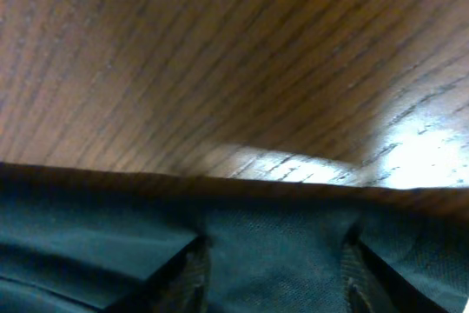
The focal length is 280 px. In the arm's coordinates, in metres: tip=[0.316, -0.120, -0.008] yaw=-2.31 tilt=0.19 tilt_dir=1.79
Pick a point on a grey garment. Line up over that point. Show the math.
Grey garment: pixel (88, 239)
Where the gripper would land: (275, 255)
Gap right in the picture ≈ -0.072 m
Gap up in the picture ≈ -0.005 m (measured parallel to the ground, though from here the point appears above the landing spot)
Picture right, in the arm's axes = (cos(yaw), sin(yaw)) = (cos(-2.31), sin(-2.31)) = (-0.674, -0.739)
Picture up, in the arm's axes = (-sin(yaw), cos(yaw)) = (0.739, -0.674)
Move = gap right × picture right + gap up × picture up = -0.072 × (-0.674, -0.739) + (-0.005) × (0.739, -0.674) = (0.045, 0.057) m
Goal = tip + move = (0.316, -0.120) + (0.045, 0.057) = (0.361, -0.063) m
Length of the move = √(0.045² + 0.057²) = 0.073 m
Lined up before moving (within 0.02 m)? 0.073 ≥ 0.02, so no
